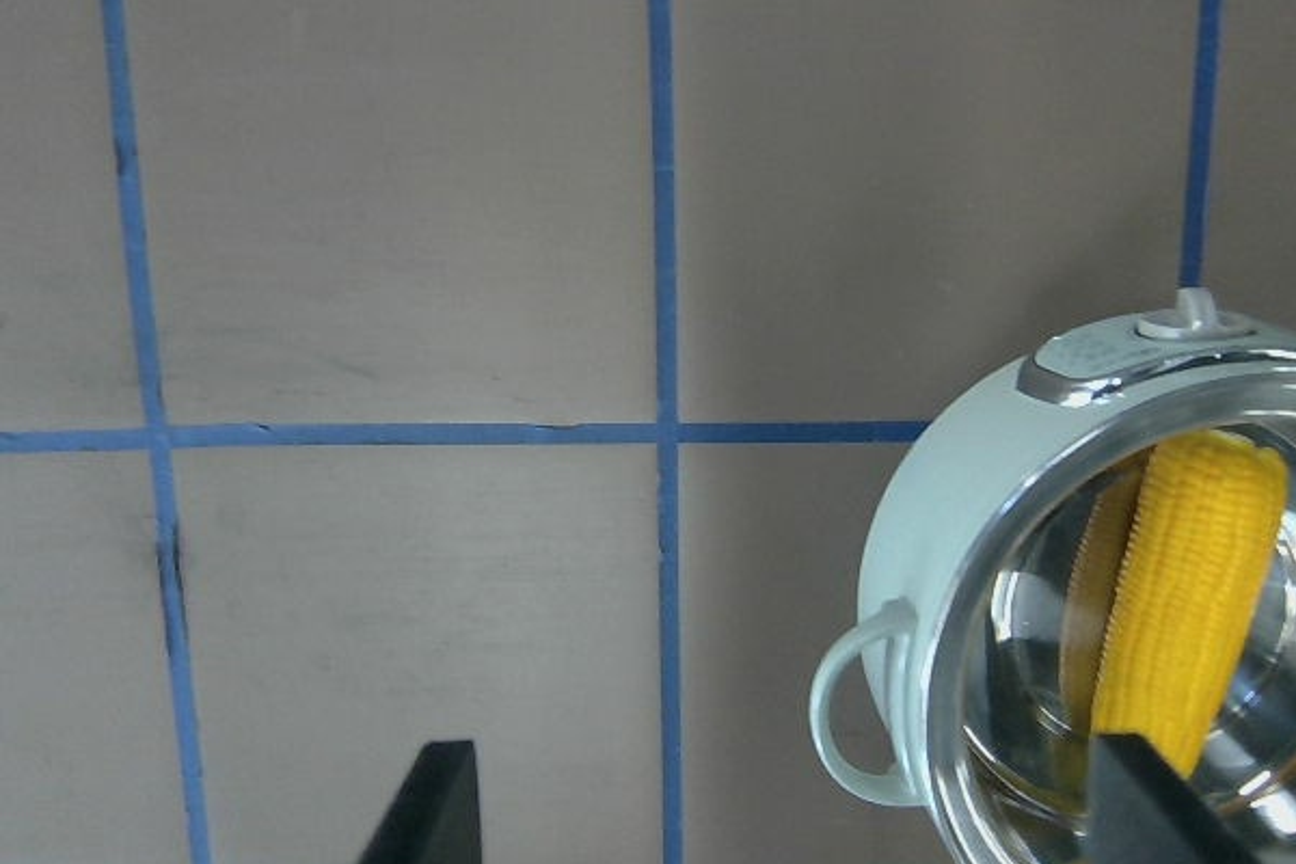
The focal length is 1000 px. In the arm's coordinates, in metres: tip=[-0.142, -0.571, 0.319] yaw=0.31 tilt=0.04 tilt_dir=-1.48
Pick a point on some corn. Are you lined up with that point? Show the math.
Corn: pixel (1212, 500)
Where the gripper would land: (730, 424)
Offset right in the picture: about 0.180 m
Offset up in the picture: about -0.014 m
Picture right, in the arm's axes = (cos(yaw), sin(yaw)) = (cos(0.31), sin(0.31)) = (0.952, 0.305)
Picture up, in the arm's axes = (-sin(yaw), cos(yaw)) = (-0.305, 0.952)
Move = offset right * picture right + offset up * picture up = 0.180 * (0.952, 0.305) + (-0.014) * (-0.305, 0.952) = (0.176, 0.042) m
Target = tip + move = (-0.142, -0.571) + (0.176, 0.042) = (0.034, -0.529) m
Distance to move = sqrt(0.176^2 + 0.042^2) = 0.181 m
Lined up (within 0.02 m)? 0.181 >= 0.02, so no
